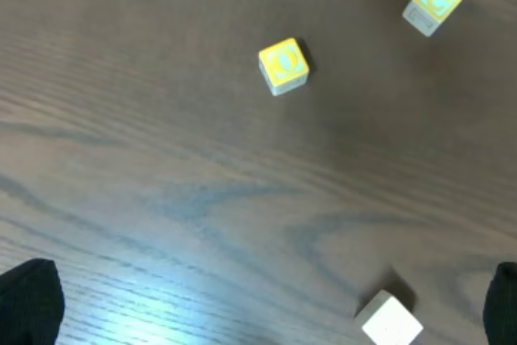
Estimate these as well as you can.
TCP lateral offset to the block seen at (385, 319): Right 3.1 inches.
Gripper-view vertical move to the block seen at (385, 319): Down.
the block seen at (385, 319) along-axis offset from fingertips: 5.9 inches.
